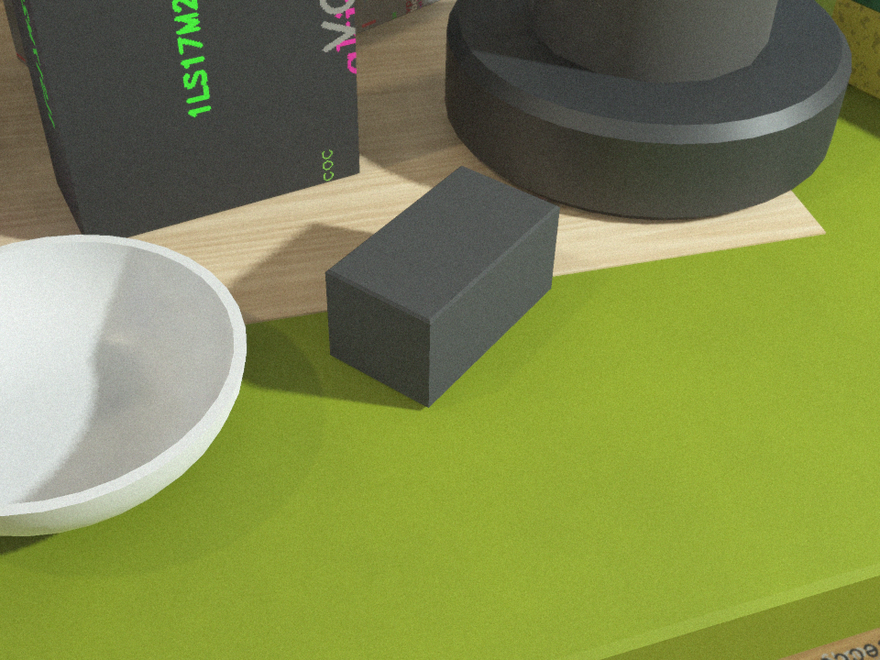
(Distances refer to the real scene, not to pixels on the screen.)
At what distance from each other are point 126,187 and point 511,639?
0.18 m

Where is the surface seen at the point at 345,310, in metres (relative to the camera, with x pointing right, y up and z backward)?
(-0.025, 0.005, -0.300)

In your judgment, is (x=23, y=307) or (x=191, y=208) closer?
(x=23, y=307)

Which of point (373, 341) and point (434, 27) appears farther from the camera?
point (434, 27)

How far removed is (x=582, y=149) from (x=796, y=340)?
0.277 feet

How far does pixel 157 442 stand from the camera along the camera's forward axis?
11.27 inches

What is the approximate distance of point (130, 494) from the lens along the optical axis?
248mm

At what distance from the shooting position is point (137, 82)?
32.2 centimetres

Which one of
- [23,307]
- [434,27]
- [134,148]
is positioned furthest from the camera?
[434,27]

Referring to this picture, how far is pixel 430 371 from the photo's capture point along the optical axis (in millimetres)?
293

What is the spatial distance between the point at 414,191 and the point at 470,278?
8.8cm

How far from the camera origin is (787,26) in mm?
389

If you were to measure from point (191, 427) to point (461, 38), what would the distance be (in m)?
0.17

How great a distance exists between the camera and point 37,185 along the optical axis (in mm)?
372

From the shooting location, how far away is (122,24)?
1.015ft

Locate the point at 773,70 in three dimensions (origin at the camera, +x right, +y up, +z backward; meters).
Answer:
(0.106, 0.083, -0.367)

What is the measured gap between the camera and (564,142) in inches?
13.80

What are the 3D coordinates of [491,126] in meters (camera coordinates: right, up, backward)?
(0.016, 0.065, -0.368)

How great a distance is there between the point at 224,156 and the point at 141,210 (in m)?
0.03

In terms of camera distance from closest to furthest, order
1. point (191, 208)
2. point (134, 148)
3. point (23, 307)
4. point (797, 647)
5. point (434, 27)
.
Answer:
point (797, 647), point (23, 307), point (134, 148), point (191, 208), point (434, 27)

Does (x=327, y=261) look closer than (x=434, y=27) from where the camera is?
Yes

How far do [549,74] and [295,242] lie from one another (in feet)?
0.31

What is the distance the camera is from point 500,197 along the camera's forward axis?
1.049 feet
